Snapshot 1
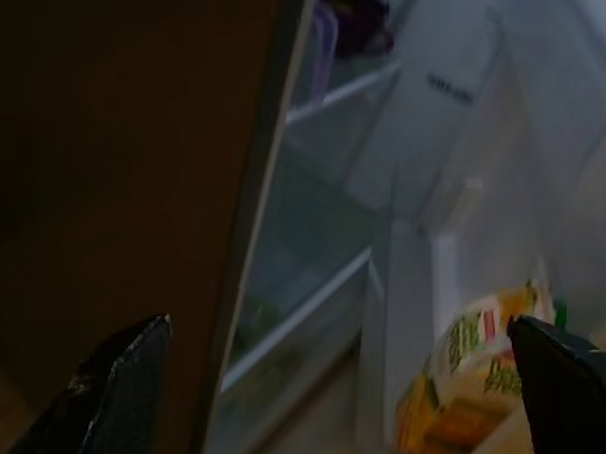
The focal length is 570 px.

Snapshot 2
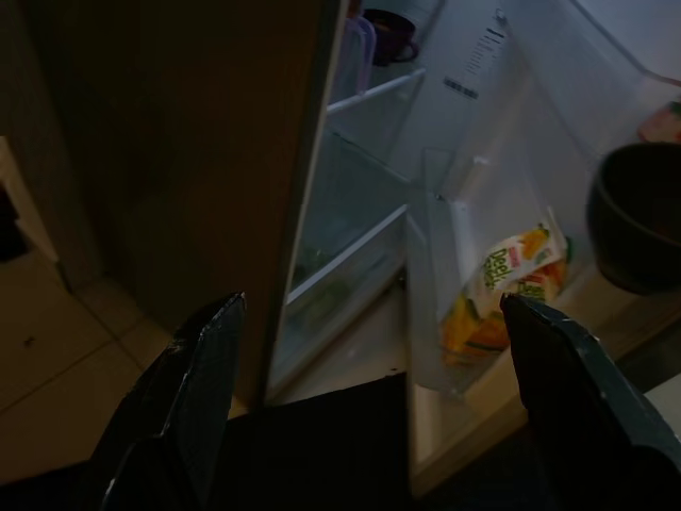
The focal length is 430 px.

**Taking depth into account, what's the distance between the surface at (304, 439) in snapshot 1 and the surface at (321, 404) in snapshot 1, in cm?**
Around 6.5 cm.

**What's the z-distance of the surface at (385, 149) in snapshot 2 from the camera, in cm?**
Roughly 85.4 cm from the viewpoint.

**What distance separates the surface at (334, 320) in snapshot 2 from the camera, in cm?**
Looks like 84.9 cm.

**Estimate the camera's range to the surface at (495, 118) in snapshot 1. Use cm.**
Around 69.5 cm.

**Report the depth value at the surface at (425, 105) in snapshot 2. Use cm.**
It's about 76.3 cm away.

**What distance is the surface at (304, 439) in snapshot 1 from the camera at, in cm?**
81.1 cm.

